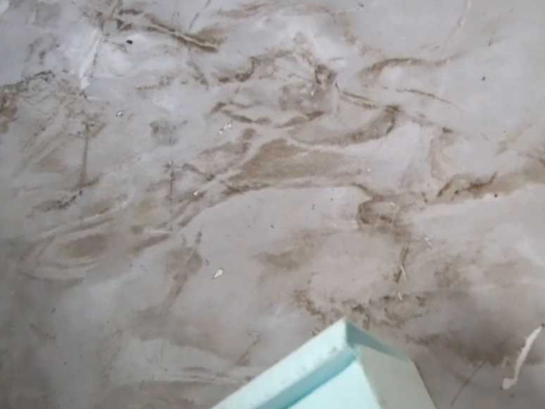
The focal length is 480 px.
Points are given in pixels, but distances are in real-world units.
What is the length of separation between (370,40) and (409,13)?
0.017 meters

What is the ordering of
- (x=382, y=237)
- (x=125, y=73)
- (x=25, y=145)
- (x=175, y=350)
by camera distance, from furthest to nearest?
1. (x=25, y=145)
2. (x=125, y=73)
3. (x=175, y=350)
4. (x=382, y=237)

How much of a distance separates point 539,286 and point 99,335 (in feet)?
0.539

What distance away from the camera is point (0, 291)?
0.816 ft

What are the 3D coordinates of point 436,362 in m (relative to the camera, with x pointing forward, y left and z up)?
(0.126, -0.046, -0.042)

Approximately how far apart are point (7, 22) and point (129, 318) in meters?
0.220

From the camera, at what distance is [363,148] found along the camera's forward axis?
17.0cm

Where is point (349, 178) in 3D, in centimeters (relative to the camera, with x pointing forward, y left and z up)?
(16.8, -2.8, 0.8)

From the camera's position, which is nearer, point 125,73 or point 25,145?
point 125,73

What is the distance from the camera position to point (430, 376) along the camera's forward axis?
12.5cm

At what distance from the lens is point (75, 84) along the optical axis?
282mm

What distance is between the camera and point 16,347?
22.8 cm

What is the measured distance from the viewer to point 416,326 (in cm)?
13.3

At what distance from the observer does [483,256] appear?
0.427 ft

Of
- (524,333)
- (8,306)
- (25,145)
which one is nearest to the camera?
(524,333)

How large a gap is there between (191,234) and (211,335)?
4.1cm

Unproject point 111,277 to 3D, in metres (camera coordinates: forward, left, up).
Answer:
(0.213, 0.060, -0.029)

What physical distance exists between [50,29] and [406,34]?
214 millimetres

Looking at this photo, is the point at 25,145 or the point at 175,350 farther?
the point at 25,145

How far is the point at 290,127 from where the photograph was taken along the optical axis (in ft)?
0.632

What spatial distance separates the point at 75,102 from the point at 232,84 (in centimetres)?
9.4

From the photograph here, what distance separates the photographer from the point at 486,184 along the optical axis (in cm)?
13.8

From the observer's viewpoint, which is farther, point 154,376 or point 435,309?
point 154,376
